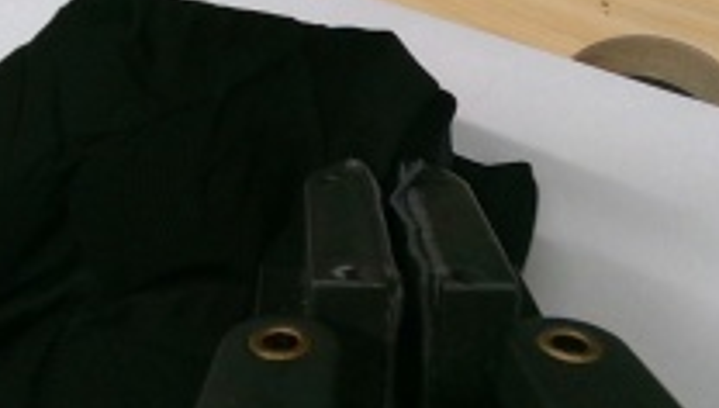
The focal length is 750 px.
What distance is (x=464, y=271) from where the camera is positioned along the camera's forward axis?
79 mm

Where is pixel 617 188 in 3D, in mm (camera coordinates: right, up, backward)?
(58, 4, -175)

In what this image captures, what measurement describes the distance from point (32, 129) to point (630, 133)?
14.8cm

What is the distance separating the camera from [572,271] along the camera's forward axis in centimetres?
16.5

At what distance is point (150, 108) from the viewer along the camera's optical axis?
0.19 meters

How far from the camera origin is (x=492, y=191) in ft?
0.55

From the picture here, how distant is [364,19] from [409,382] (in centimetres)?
14.8

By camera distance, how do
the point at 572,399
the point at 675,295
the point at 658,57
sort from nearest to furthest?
the point at 572,399 → the point at 675,295 → the point at 658,57

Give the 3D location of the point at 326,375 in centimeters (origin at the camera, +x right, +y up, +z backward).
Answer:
(-0.3, -1.5, -6.6)

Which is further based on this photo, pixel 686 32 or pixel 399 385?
pixel 686 32

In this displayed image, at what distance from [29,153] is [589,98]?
0.460 ft

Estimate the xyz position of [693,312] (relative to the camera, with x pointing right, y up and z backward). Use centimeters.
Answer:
(6.7, -2.2, -15.7)

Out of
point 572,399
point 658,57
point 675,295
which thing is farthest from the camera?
point 658,57

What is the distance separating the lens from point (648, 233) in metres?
0.17

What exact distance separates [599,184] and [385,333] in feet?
0.36

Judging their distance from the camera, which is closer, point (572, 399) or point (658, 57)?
point (572, 399)

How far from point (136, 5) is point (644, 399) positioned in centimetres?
18.7

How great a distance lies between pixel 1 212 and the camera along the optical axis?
0.565ft

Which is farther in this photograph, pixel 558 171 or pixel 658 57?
pixel 658 57

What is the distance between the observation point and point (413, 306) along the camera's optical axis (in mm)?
82

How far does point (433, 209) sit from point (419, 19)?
12.8 centimetres

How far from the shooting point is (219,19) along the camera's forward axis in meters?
0.21

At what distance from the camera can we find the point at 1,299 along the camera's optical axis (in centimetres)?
16.2
